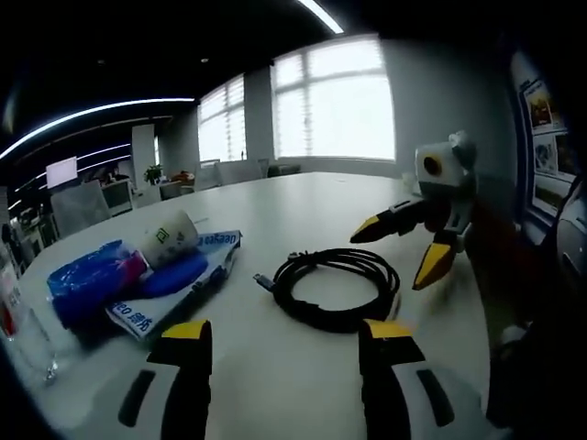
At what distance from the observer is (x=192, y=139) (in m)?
4.096

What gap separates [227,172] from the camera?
5.515 ft

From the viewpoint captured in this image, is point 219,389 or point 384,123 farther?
point 384,123

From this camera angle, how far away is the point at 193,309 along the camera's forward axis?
17.1 cm

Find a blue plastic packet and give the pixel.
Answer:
(90, 281)

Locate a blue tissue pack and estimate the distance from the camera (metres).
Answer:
(174,283), 0.181 metres

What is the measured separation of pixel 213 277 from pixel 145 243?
0.359 feet

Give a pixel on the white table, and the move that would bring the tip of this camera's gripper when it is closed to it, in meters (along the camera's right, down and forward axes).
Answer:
(303, 207), offset (0.039, -0.121, 0.407)

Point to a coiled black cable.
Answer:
[337,288]

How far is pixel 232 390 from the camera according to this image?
9.6 cm

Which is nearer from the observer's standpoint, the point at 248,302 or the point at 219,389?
the point at 219,389

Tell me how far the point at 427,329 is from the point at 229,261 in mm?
240

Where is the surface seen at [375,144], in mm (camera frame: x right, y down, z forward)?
(958, -991, 1854)

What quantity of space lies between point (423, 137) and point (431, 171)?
1.963 m

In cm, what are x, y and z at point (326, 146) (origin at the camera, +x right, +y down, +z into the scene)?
(47.0, -109.9, 225.2)

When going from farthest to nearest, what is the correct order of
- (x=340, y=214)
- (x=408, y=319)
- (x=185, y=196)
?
(x=185, y=196), (x=340, y=214), (x=408, y=319)

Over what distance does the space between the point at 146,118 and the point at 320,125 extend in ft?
15.819

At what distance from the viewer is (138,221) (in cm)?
52.5

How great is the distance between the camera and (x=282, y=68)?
86.31 inches

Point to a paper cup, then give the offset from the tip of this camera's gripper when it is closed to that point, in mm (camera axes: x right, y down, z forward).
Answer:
(169,245), offset (-157, -35, 97)

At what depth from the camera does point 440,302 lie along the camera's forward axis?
0.496 ft

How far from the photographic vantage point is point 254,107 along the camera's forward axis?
2745mm
